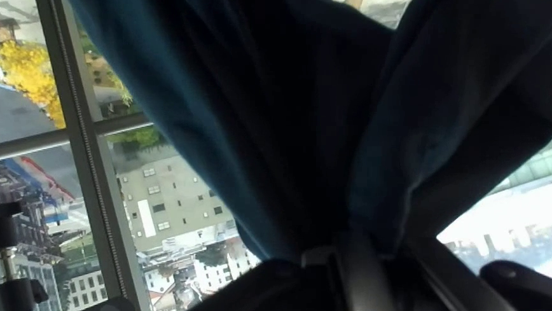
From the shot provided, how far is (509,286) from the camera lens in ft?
0.378

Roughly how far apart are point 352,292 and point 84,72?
122.4 centimetres

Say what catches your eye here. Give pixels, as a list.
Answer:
- cloth (313,102)

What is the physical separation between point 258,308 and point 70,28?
1.263m

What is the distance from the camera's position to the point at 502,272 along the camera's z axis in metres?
0.120

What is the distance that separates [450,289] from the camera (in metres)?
0.106

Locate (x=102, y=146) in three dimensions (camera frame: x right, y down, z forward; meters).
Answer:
(-0.408, -0.020, 1.101)

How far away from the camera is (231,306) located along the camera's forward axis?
10.1 cm

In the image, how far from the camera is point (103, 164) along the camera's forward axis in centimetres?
107.5

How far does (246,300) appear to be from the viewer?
0.103 metres

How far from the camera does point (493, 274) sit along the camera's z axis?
0.398ft

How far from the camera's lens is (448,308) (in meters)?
0.103

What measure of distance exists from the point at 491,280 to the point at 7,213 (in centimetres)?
41.3

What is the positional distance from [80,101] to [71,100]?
0.064ft

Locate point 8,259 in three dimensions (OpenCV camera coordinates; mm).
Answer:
(-231, 90, 401)
